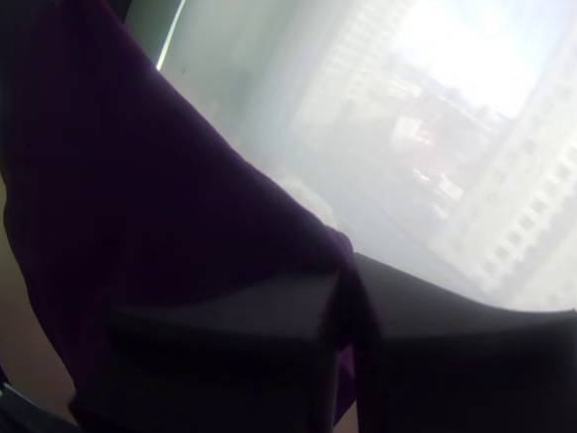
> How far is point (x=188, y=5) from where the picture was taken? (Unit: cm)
102.3 cm.
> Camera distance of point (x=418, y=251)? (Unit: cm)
68.9 cm.
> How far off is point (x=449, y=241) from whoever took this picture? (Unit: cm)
64.4 cm.
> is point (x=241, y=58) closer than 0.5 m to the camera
Nope.
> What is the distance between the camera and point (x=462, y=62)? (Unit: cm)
55.1 cm.
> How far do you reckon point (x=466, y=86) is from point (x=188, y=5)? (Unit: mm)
991 mm.
